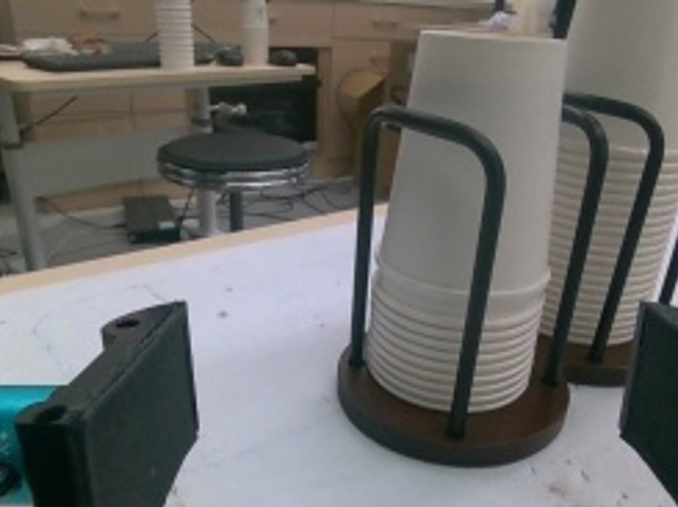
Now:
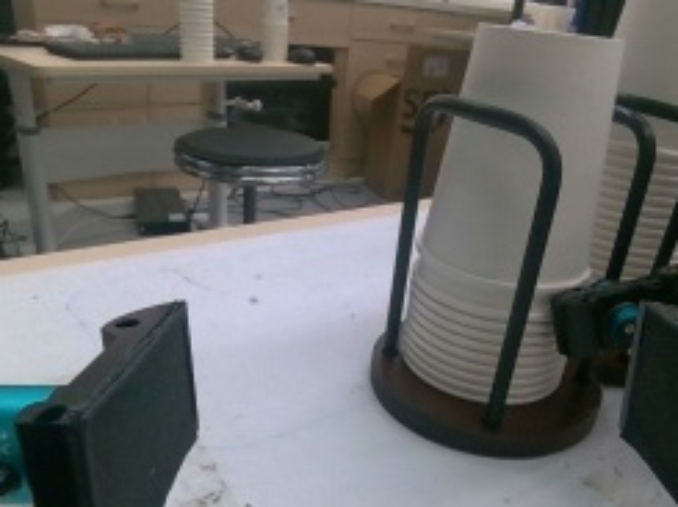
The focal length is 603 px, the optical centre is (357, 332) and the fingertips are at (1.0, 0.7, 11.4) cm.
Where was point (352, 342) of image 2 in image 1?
[320, 353]
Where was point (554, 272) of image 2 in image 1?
[512, 277]
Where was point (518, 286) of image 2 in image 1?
[472, 294]
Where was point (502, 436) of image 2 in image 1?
[466, 445]
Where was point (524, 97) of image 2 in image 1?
[468, 103]
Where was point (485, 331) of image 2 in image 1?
[441, 339]
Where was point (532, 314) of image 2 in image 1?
[488, 321]
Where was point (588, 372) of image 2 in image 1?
[555, 375]
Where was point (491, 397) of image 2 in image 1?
[452, 406]
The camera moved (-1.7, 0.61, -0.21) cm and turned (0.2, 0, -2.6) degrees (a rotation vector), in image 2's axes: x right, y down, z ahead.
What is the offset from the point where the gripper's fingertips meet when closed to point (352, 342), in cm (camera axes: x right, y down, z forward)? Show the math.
Same point in image 1: (320, 353)
Lens distortion: small
Corrected for the turn = (320, 353) rotated by (-0.2, 0, 2.6) degrees = (319, 353)
Disparity in x = 319 − 352 = -33 px
Pixels from centre = 319 − 357 = -38 px
Depth = (focal length × move right − pixels from centre × move ahead) / disparity = (603 × (-1.7) − (-38) × (-0.21)) / (-33) = (-1025.1 − 7.98) / (-33) = -1033.08 / (-33) = 31.3 cm
Right of the camera = (x − centre x) × depth / focal length = (352 − 357) × 31.3 / 603 = -0.3 cm
Down from the camera = (y − centre y) × depth / focal length = (342 − 332) × 31.3 / 603 = 0.5 cm
From the fingertips = (right, down, depth) − fingertips = (-0.3, 0.5, 31.3) − (1.0, 0.7, 11.4) = (-1.3, -0.2, 19.9) cm
Between the fingers? no
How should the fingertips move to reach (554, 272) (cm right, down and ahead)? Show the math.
Same point in image 1: (512, 277)
Lens distortion: small
Corrected for the turn = (512, 277) rotated by (-0.2, 0, 2.6) degrees = (514, 286)
Disparity in x = 514 − 554 = -40 px
Pixels from centre = 514 − 357 = 157 px
Depth = (focal length × move right − pixels from centre × move ahead) / disparity = (603 × (-1.7) − 157 × (-0.21)) / (-40) = (-1025.1 − (-32.97)) / (-40) = -992.13 / (-40) = 24.8 cm
Right of the camera = (x − centre x) × depth / focal length = (554 − 357) × 24.8 / 603 = 8.1 cm
Down from the camera = (y − centre y) × depth / focal length = (272 − 332) × 24.8 / 603 = -2.5 cm
From the fingertips = (right, down, depth) − fingertips = (8.1, -2.5, 24.8) − (1.0, 0.7, 11.4) = (7.1, -3.2, 13.4) cm
Between the fingers? no
